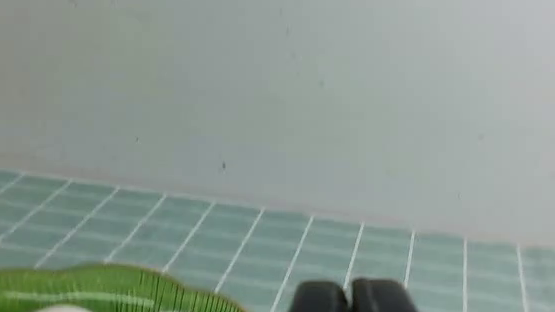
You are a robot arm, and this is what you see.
Question: distance camera the point at column 386, row 71
Answer: 79.1 cm.

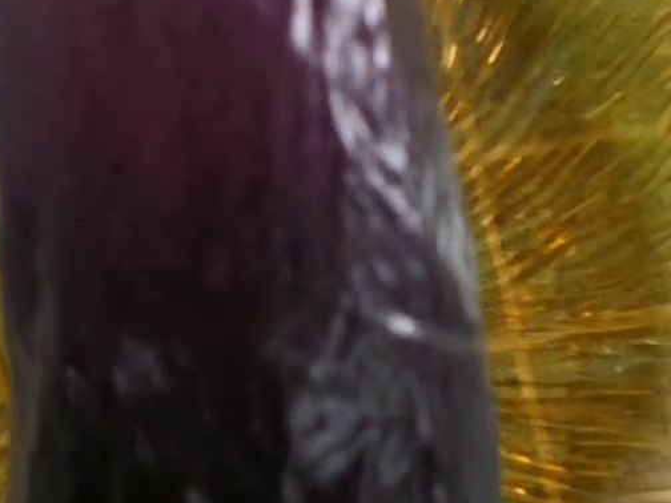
Question: distance camera the point at column 286, row 84
Answer: 7.7 cm.

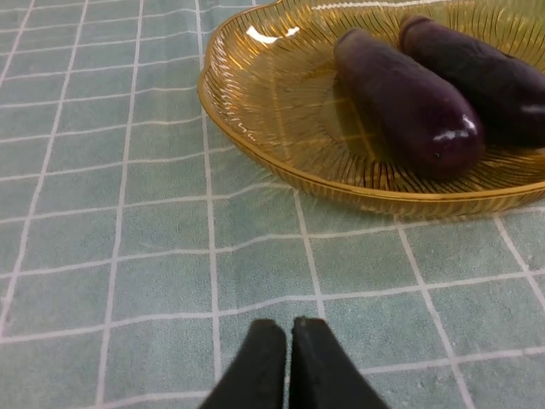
Question: distance camera the point at column 283, row 7
Answer: 42.8 cm.

